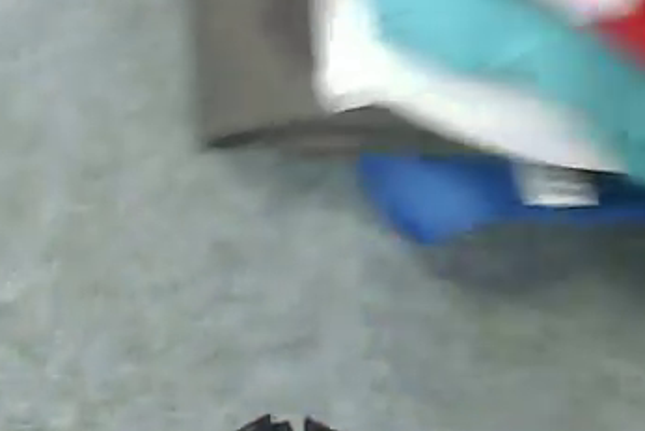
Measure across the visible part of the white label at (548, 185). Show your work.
Real span ≈ 1.8 cm
Edges: (519, 185), (593, 185)
Span in pixels = 593 − 519 = 74 px
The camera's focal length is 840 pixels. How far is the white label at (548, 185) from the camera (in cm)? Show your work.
Depth = focal length × real span ÷ span in pixels = 840 × 1.8 ÷ 74 = 20.4 cm
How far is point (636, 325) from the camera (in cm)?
23.5
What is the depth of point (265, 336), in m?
0.219
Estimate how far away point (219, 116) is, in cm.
20.7
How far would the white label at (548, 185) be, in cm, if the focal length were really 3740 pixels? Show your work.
Depth = focal length × real span ÷ span in pixels = 3740 × 1.8 ÷ 74 = 91.0 cm
